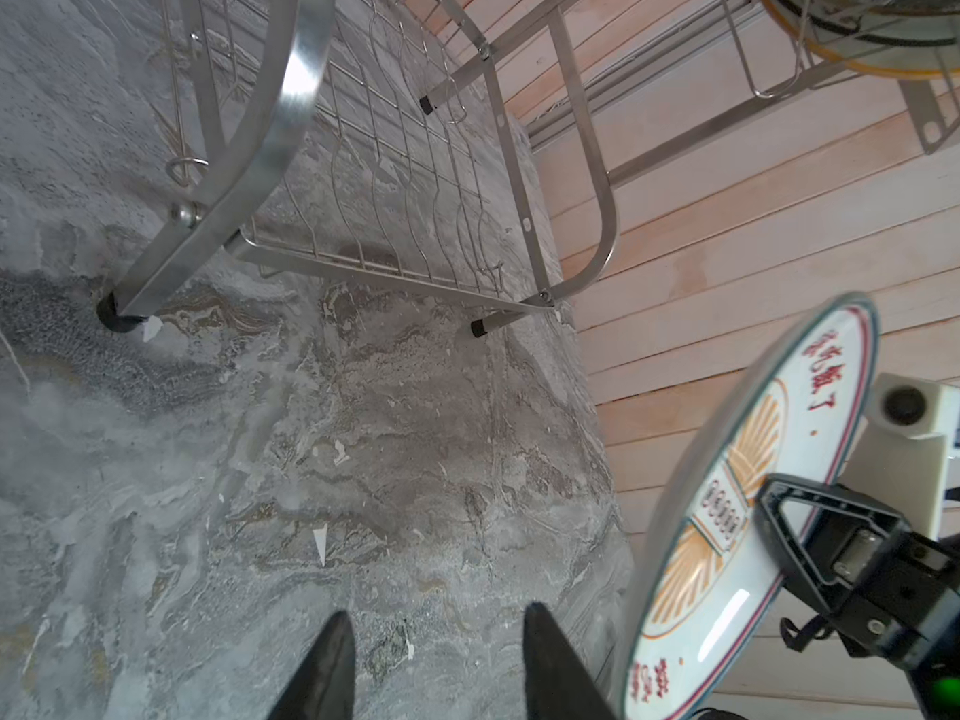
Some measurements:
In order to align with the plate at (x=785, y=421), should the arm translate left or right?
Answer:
right
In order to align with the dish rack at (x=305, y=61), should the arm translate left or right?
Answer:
left
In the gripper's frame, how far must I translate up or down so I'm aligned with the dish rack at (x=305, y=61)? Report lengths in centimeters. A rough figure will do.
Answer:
up 10 centimeters
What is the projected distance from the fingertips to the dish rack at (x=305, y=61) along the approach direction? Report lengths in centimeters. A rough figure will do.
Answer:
8 centimeters
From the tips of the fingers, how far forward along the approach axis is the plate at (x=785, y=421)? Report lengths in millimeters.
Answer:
107 millimeters
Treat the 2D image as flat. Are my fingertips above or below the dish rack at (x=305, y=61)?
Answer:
below
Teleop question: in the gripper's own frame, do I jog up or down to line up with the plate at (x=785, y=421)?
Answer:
down
